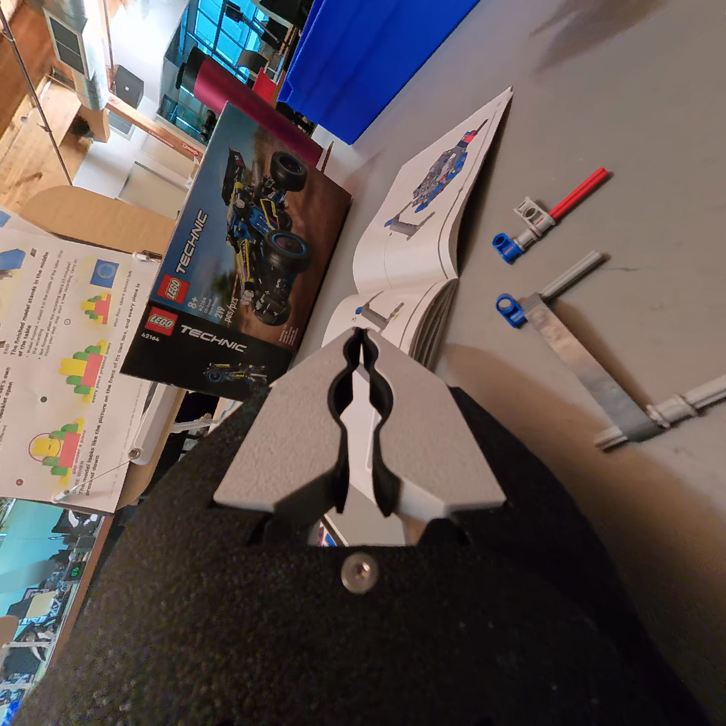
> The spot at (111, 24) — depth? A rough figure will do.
456 centimeters
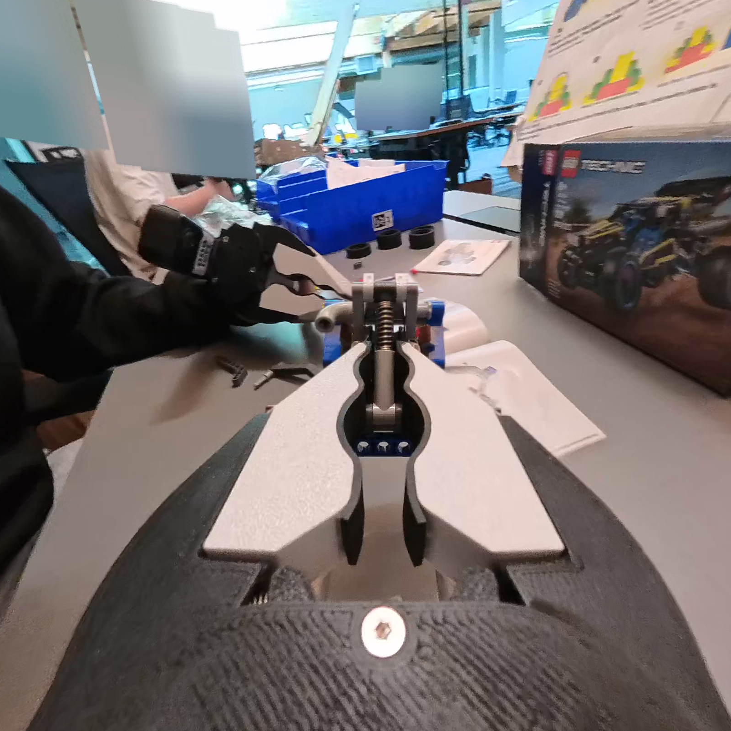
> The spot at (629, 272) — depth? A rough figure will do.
27 centimeters
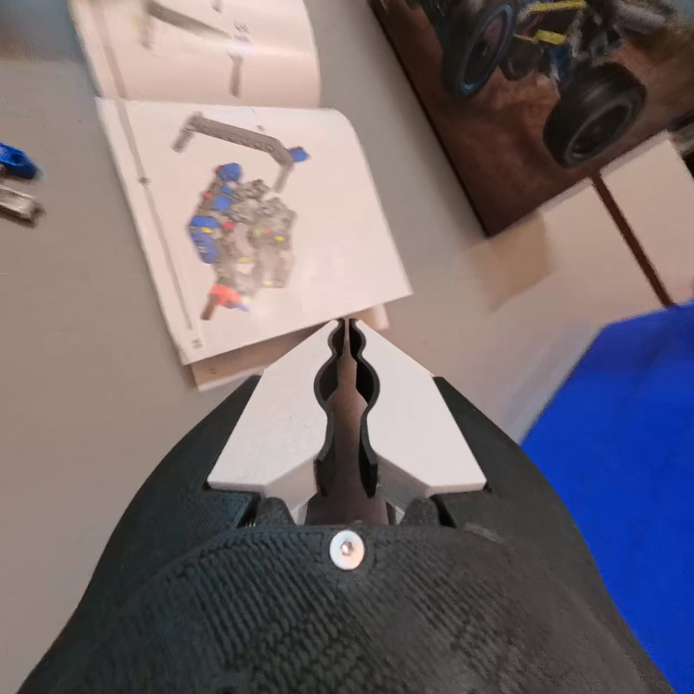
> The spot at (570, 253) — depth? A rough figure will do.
24 centimeters
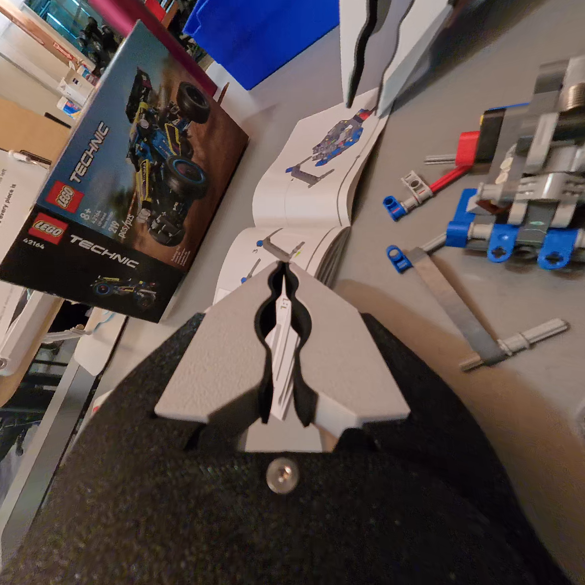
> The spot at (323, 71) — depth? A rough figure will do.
29 centimeters
